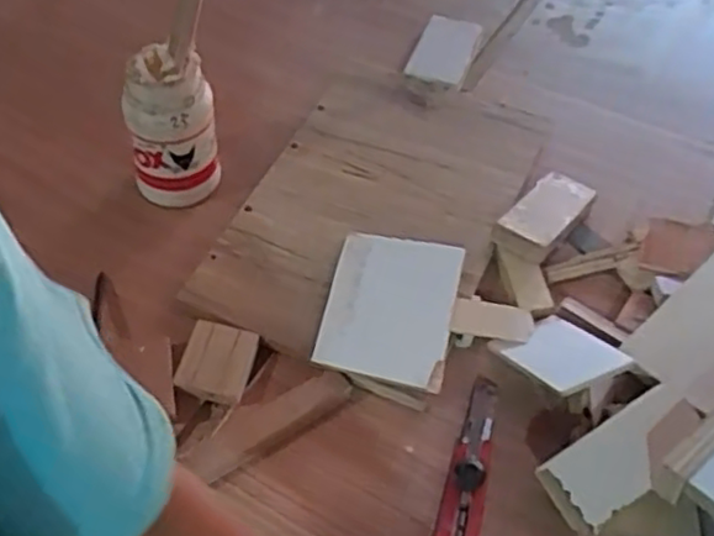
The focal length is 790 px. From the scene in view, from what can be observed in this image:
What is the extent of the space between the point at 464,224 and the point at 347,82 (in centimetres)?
23.7

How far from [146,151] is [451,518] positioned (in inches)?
15.94

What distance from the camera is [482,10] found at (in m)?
1.007

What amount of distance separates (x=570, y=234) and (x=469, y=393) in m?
0.209

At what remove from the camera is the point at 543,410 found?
63.1 centimetres

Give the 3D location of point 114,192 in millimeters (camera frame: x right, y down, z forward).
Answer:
(-240, -75, 766)

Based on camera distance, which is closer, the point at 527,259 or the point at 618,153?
the point at 527,259

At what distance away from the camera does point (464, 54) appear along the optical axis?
91.1 centimetres

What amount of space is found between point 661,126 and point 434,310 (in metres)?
0.351

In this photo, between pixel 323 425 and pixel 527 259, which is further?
pixel 527 259

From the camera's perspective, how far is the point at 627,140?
0.847 meters

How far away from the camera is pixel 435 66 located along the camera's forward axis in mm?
892

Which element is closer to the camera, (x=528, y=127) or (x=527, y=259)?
(x=527, y=259)

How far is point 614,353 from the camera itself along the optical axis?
0.617 m

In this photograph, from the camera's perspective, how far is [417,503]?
57.2cm

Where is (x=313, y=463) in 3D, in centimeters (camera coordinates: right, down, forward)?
(-3.2, 14.6, 58.6)

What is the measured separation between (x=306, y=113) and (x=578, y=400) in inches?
16.30

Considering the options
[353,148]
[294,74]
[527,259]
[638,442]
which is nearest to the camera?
[638,442]

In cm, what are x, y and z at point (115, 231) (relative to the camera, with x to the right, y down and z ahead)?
(-23.1, -3.5, 73.8)

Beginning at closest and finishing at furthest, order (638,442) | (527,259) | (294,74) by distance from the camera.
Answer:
(638,442) → (527,259) → (294,74)

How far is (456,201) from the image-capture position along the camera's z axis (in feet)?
2.474

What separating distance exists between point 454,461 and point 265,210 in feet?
0.941

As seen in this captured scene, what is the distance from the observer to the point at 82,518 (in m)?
0.282
